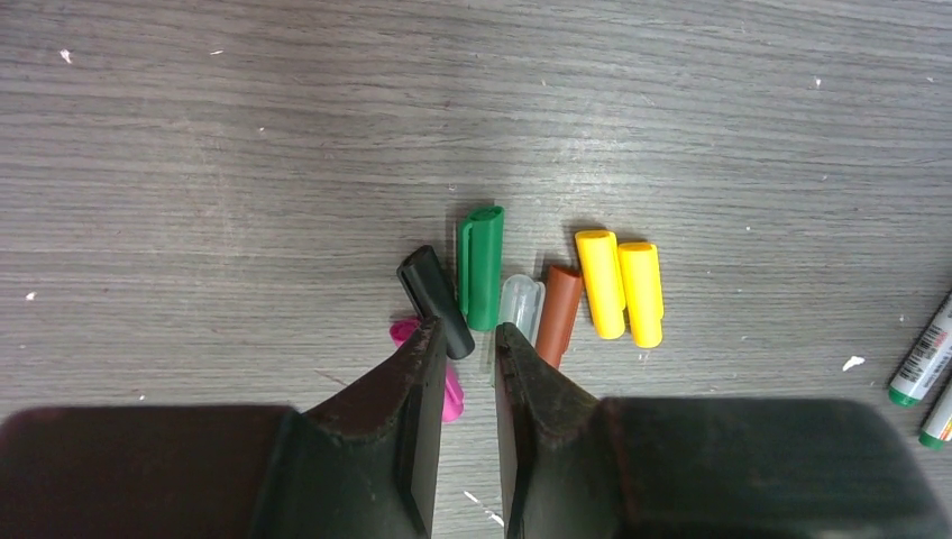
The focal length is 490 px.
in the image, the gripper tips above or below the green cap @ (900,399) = above
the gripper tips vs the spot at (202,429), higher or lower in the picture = higher
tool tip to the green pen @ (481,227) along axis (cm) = 2.5
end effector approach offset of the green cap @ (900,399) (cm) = 1.4
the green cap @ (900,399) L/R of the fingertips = right
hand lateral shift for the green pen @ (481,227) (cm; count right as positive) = +0.4
